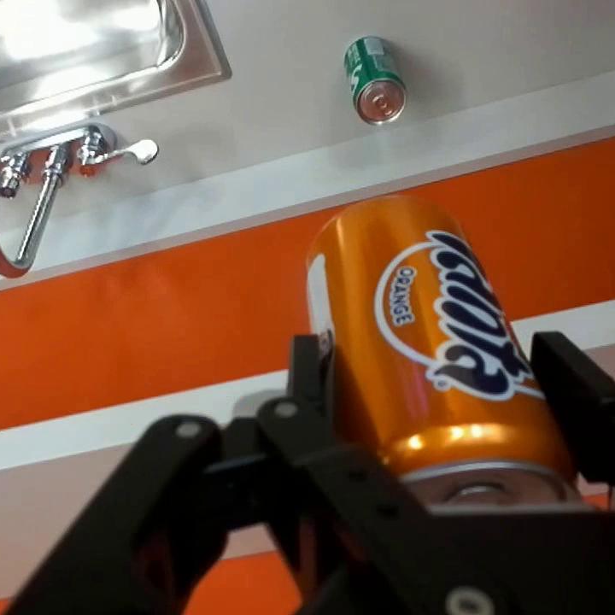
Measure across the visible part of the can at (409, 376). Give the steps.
True size ≈ 4.8 cm
Edge pixels: (335, 412), (510, 329)
Size in the image = √((510 − 335)² + (412 − 329)²) = 194 px
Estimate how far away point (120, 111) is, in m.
0.749
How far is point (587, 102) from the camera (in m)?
0.733
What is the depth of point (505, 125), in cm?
74.3
